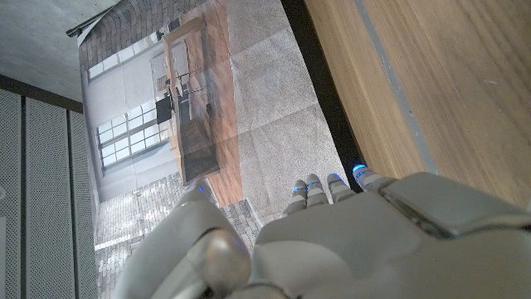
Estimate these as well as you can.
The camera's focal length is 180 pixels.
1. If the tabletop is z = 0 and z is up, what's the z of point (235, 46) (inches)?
Approximately 9.5 in
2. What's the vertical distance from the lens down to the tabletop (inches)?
Approximately 5.6 in
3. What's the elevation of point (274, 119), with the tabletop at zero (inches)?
Approximately 7.2 in
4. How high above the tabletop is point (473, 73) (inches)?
Approximately 0.0 in
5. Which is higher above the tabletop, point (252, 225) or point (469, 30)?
Point (252, 225)
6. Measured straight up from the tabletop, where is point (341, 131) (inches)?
Approximately 1.0 in
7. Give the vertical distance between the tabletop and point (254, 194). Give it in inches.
Approximately 11.3 in
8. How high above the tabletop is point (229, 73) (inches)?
Approximately 11.0 in
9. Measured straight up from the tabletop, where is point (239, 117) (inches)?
Approximately 10.9 in
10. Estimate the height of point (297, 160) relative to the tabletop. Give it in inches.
Approximately 6.1 in
